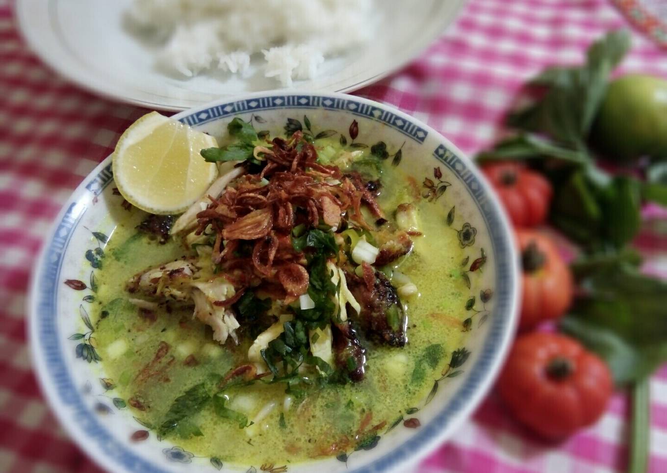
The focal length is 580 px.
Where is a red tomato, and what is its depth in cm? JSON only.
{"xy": [553, 384], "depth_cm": 25.4}
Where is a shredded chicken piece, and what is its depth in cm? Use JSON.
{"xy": [190, 289], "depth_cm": 26.4}
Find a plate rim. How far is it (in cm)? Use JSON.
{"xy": [394, 464], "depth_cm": 20.8}
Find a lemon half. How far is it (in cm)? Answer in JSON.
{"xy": [163, 165], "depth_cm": 28.1}
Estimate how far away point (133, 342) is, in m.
0.263
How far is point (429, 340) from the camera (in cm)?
25.4
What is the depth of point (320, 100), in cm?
29.8
